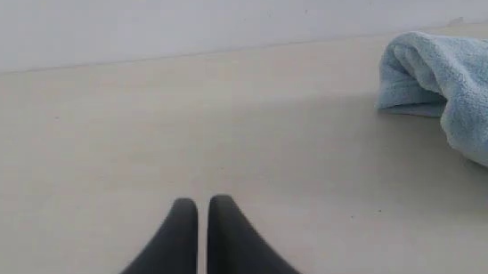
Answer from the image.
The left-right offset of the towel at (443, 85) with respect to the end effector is 20.1 cm right.
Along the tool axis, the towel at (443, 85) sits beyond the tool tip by 26.0 cm.
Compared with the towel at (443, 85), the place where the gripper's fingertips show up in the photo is lower.
